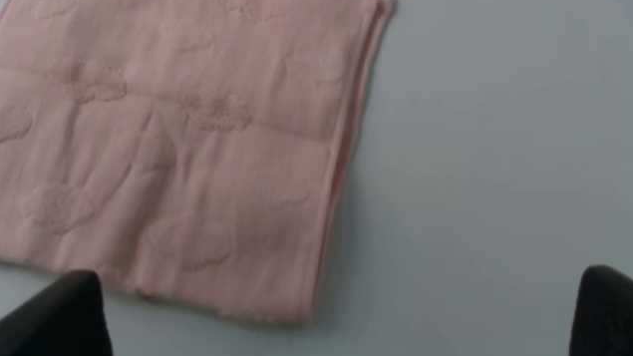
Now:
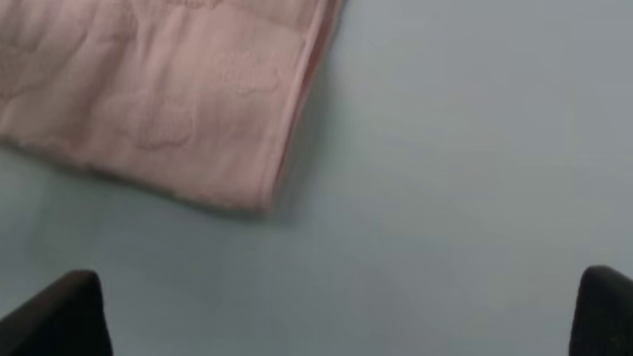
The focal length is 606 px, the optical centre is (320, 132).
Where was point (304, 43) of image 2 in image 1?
[330, 153]
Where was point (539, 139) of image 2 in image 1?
[568, 223]
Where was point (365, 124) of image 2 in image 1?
[395, 224]
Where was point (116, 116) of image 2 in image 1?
[161, 240]
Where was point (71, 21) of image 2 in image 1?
[116, 156]
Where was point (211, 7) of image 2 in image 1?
[242, 129]
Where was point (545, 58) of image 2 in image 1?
[563, 144]
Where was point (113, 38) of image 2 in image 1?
[155, 167]
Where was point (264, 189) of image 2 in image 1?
[304, 299]
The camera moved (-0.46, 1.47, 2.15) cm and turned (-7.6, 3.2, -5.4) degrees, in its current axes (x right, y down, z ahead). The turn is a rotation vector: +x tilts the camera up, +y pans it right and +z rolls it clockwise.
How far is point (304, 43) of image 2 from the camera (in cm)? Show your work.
Match in image 1: (330, 153)
Lens distortion: small
Corrected for the turn = (330, 153) rotated by (7.6, -3.2, 5.4) degrees = (298, 72)
Disparity in y = 72 − 43 = 29 px
Pixels from centre = 72 − 132 = -60 px
Depth = (focal length × move down − pixels from centre × move ahead) / disparity = (606 × 1.47 − (-60) × 2.15) / 29 = (890.82 − (-129)) / 29 = 1019.82 / 29 = 35.2 cm
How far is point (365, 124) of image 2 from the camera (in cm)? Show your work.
Match in image 1: (395, 224)
Lens distortion: small
Corrected for the turn = (395, 224) rotated by (7.6, -3.2, 5.4) degrees = (355, 148)
Disparity in y = 148 − 124 = 24 px
Pixels from centre = 148 − 132 = 16 px
Depth = (focal length × move down − pixels from centre × move ahead) / disparity = (606 × 1.47 − 16 × 2.15) / 24 = (890.82 − 34.4) / 24 = 856.42 / 24 = 35.7 cm
